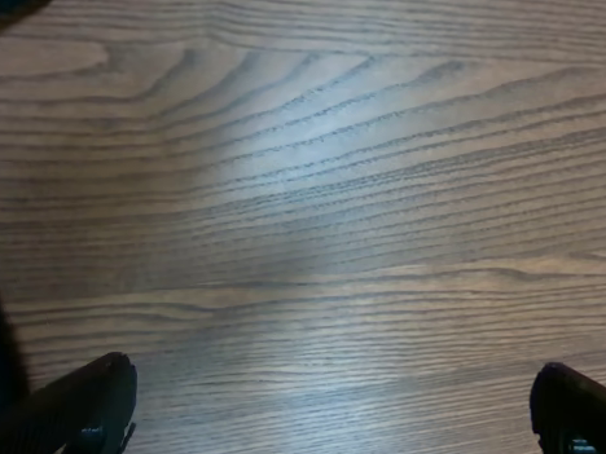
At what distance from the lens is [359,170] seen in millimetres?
234

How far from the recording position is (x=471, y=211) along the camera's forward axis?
249mm

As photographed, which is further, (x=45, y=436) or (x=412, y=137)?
(x=412, y=137)

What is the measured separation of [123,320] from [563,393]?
20.7cm

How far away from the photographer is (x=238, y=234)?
22.9cm

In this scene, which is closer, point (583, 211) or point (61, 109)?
point (61, 109)

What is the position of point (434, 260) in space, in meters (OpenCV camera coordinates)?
(0.080, 0.020, 0.249)

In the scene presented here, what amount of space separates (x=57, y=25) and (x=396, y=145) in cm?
17.5

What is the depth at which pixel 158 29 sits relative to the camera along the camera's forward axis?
20.8cm

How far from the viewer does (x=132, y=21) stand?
0.675ft

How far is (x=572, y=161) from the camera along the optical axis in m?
0.255

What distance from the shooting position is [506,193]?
0.251 metres

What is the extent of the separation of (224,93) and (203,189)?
5.0 centimetres

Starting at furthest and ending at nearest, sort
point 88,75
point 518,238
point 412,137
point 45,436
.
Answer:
point 518,238 → point 412,137 → point 88,75 → point 45,436

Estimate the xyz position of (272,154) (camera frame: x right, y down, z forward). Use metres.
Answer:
(-0.016, -0.038, 0.225)

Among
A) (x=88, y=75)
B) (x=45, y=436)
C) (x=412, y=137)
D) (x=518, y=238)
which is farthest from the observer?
(x=518, y=238)

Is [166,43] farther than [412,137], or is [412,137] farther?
[412,137]

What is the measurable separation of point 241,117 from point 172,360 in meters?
0.135

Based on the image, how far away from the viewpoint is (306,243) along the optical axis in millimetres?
235

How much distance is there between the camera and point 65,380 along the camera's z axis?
0.261ft

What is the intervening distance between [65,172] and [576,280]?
0.311m

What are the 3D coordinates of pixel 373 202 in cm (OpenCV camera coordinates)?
(4.1, -1.4, 23.8)

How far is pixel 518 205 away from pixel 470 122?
62mm
